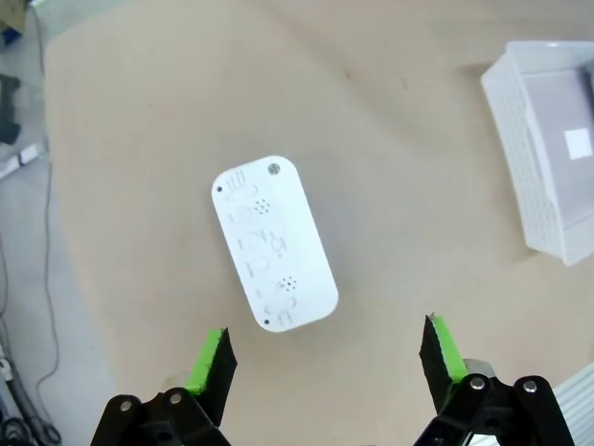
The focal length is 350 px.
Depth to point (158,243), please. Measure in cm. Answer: 31.1
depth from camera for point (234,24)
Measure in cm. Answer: 30.9
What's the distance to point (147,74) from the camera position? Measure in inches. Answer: 12.1
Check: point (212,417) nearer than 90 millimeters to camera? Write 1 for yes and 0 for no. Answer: 0
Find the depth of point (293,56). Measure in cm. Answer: 31.1
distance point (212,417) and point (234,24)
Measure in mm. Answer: 337
